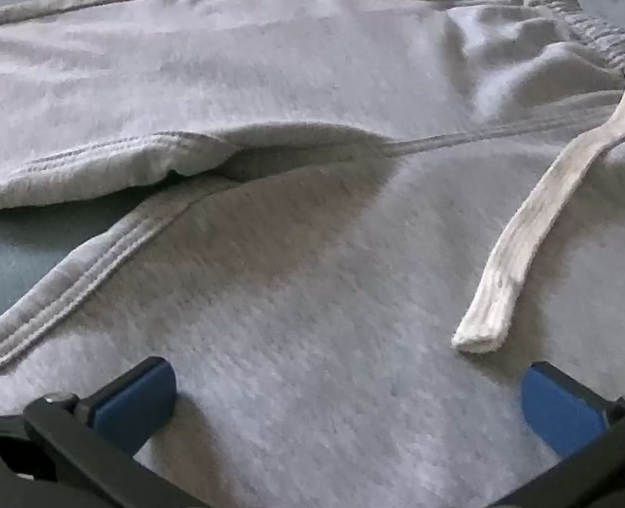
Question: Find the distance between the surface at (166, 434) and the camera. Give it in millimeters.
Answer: 130

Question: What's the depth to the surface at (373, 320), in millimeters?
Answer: 159

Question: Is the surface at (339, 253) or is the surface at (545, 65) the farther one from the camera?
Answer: surface at (545, 65)

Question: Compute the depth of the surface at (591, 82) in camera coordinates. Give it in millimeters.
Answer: 270

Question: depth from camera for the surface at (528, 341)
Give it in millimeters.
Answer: 157

